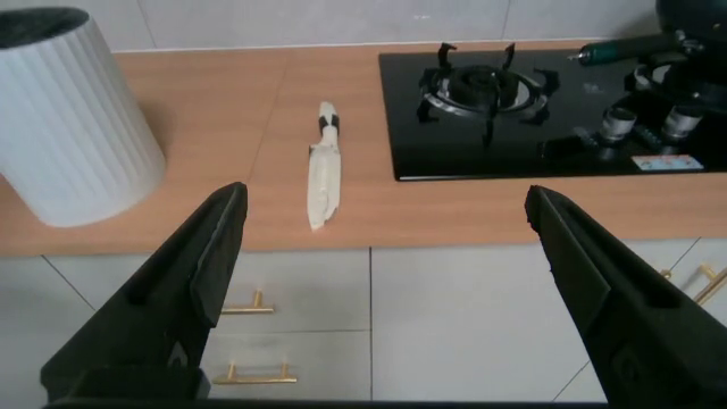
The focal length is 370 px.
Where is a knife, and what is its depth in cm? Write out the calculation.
Position in the image: (324, 176)
Edges: (309, 165), (341, 166)
Size in the image = √((341 - 309)² + (166 - 165)²) = 32 px
Actual size ≈ 4.3 cm
Distance from the camera = focal length · actual size / size in the image = 370 · 4.3 / 32 = 49.7 cm
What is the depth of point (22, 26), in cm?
37.3
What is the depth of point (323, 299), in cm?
51.9
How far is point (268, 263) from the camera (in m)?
0.436
